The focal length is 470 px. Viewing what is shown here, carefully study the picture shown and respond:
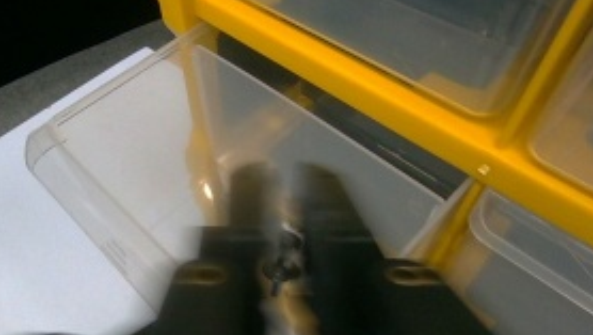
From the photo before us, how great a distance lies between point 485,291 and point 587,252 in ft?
0.178

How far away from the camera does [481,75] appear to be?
12.4cm

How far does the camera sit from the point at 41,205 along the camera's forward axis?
0.367 meters

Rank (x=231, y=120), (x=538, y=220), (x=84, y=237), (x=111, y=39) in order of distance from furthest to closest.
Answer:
(x=111, y=39) → (x=84, y=237) → (x=231, y=120) → (x=538, y=220)

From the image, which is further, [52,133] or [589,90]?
[52,133]

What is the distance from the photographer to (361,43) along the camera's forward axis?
0.473ft

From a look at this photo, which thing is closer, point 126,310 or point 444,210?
point 444,210

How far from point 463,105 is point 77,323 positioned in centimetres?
29.4

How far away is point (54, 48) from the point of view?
1.135m

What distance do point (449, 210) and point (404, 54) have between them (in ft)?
0.153

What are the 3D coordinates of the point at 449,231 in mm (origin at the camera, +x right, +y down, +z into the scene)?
(49, 21, 159)

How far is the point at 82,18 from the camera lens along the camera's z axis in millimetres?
1138

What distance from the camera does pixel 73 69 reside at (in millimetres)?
1186

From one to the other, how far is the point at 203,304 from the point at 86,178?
9.7cm

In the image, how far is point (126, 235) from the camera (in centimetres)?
12.9

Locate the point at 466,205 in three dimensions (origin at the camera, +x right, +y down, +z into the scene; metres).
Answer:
(0.050, 0.012, 0.146)

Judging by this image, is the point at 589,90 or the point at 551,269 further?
the point at 551,269

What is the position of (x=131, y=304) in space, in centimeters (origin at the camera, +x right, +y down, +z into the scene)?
(-11.9, 9.9, 31.9)

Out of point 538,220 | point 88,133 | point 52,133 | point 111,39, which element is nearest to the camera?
point 538,220

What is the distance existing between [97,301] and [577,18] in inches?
12.67

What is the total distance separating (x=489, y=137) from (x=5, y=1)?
1.165m

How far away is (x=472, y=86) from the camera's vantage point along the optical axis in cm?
12.7

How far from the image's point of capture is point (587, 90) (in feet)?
0.356
